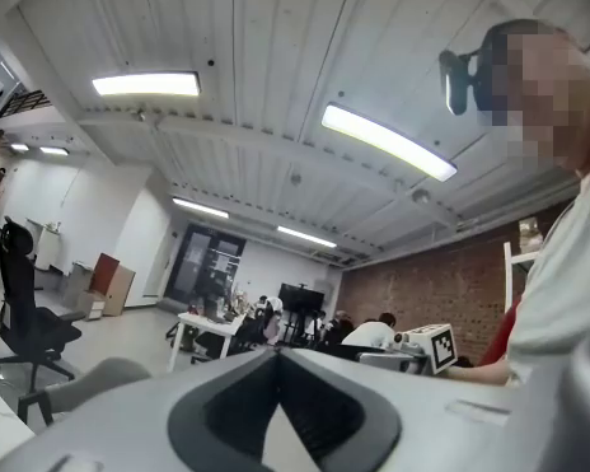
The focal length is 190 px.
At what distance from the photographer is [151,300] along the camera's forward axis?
149.82 inches

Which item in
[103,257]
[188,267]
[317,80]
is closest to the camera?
[317,80]

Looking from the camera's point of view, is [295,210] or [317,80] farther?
[295,210]

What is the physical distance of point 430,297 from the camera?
2514 millimetres

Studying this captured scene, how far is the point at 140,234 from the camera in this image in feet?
10.041

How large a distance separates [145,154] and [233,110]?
219.5 centimetres

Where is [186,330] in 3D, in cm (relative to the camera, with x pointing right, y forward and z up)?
(-163.6, 241.8, -142.0)

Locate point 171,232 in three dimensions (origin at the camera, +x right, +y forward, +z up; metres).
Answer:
(-2.927, 4.017, 0.141)

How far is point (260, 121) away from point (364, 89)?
110.1 centimetres

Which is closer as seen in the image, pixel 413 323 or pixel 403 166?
pixel 403 166

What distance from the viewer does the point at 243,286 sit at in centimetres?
411.4

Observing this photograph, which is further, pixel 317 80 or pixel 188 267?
pixel 188 267

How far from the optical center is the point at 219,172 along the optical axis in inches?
118.34

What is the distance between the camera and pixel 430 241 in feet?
9.315

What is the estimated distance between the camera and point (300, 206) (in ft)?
11.615

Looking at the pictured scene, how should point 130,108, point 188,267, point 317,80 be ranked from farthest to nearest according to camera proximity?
point 188,267 → point 130,108 → point 317,80

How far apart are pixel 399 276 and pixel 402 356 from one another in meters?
3.633

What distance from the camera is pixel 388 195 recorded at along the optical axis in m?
2.246

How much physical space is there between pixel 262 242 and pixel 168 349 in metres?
2.895

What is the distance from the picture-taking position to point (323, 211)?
3.520 m

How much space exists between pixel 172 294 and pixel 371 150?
4.565 m

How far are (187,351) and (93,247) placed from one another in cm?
246.4

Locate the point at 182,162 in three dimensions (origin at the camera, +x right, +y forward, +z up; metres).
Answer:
(-1.880, 2.878, 1.306)
